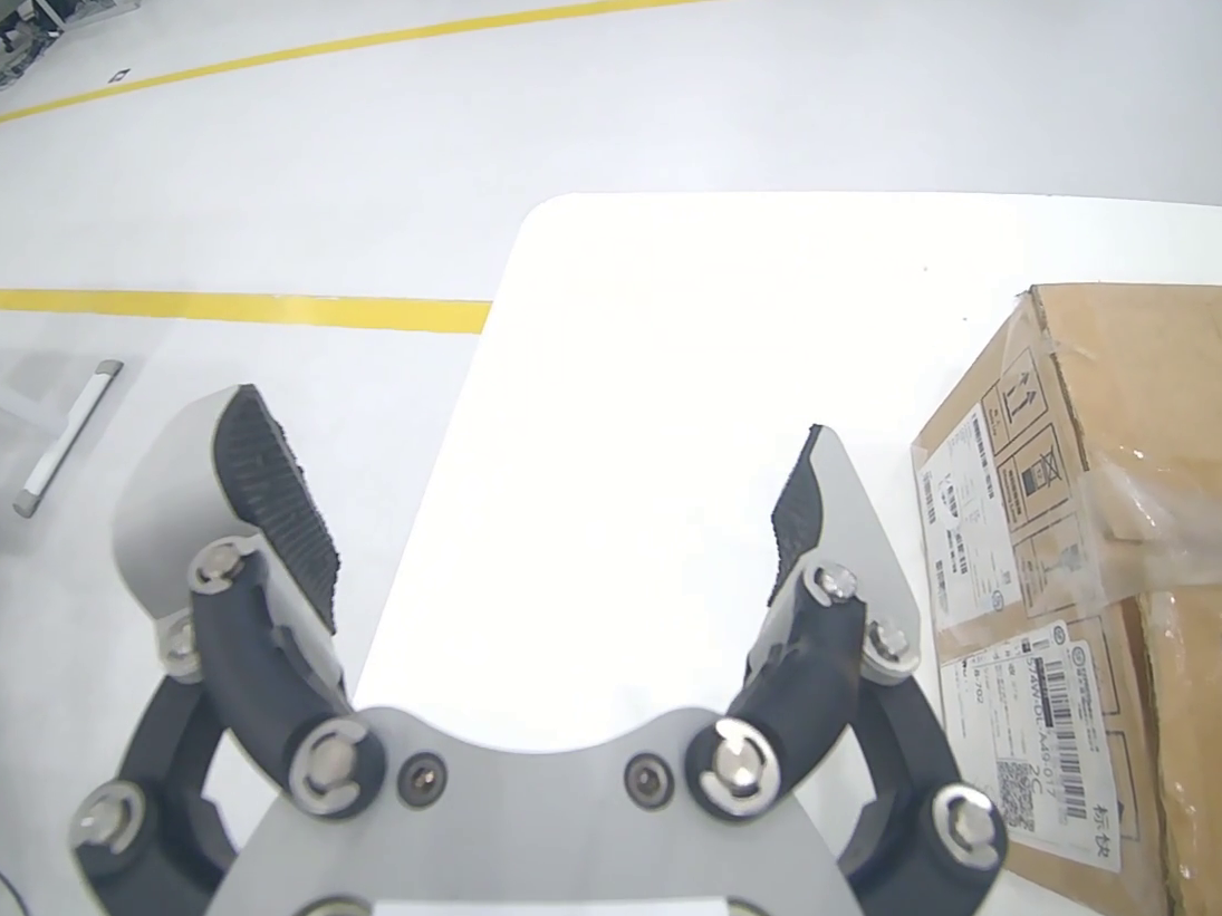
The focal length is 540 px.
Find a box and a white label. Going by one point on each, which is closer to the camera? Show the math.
Box: pixel (1094, 474), depth: about 18.5 cm
White label: pixel (1020, 704), depth: about 21.1 cm
Depths: 18.5 < 21.1
Closer to the camera: box
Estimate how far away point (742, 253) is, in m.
0.471
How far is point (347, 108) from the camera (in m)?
1.939
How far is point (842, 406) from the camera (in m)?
0.385
